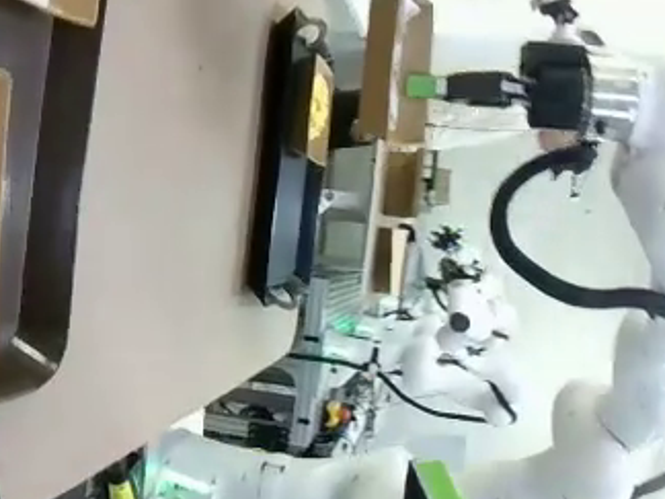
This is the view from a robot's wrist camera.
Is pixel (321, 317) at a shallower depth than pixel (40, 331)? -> no
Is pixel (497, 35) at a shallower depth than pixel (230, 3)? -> no
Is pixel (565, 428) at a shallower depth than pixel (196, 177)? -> no
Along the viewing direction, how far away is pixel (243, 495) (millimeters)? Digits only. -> 1079
